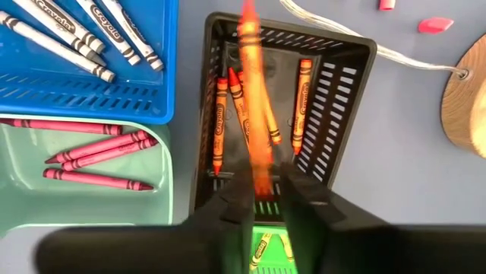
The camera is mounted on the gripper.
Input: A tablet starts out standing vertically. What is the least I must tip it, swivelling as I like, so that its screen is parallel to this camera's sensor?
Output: roughly 66 degrees
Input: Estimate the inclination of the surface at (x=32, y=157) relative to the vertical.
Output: roughly 88 degrees
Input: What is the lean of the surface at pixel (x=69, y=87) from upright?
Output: roughly 9 degrees
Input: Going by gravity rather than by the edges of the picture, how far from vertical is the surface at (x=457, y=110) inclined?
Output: roughly 2 degrees
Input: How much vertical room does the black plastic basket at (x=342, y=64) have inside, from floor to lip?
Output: roughly 53 mm
